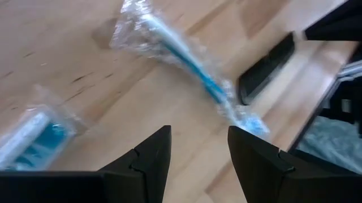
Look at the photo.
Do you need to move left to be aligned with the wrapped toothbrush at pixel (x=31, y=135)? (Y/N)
Y.

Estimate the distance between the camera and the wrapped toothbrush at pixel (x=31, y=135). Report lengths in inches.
3.3 inches.

